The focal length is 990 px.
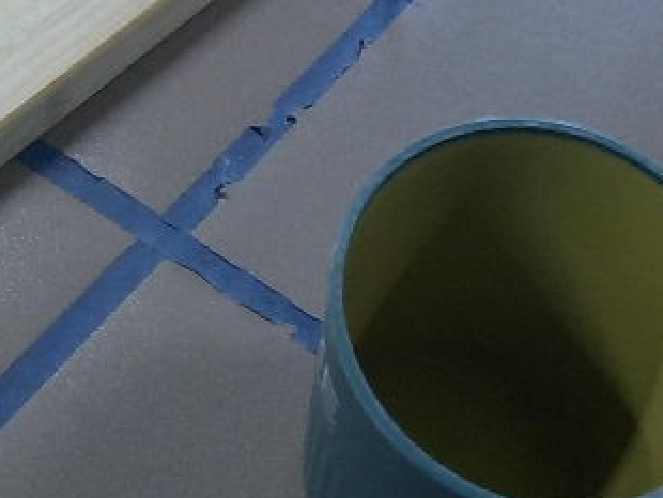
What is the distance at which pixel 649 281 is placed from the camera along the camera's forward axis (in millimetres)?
214

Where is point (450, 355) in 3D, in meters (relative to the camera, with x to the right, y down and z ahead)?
(0.033, 0.029, 0.272)

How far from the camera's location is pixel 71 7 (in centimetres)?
31.0

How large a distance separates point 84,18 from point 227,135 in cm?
5.3

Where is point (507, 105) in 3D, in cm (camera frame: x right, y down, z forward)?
(5.9, -4.8, 32.9)

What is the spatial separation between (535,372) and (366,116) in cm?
10.4

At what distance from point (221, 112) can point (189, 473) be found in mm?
116

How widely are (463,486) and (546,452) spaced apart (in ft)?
0.35

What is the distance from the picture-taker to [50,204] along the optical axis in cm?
29.0

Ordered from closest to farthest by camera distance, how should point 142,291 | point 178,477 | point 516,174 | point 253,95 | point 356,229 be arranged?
point 356,229 < point 516,174 < point 178,477 < point 142,291 < point 253,95

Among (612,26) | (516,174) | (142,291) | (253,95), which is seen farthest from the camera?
(612,26)

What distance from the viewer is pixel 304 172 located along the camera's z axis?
1.001ft

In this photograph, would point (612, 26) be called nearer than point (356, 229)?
No

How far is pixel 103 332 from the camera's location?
0.887 ft

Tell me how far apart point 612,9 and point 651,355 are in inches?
7.18

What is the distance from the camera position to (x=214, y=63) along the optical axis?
0.32m

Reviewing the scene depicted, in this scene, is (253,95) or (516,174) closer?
(516,174)

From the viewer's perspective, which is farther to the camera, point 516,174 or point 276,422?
point 276,422

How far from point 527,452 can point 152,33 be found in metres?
0.17

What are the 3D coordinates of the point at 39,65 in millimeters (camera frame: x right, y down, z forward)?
(-81, -51, 297)

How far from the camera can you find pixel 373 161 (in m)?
0.31

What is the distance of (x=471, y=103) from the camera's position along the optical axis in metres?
0.33

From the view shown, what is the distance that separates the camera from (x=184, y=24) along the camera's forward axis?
0.33 m
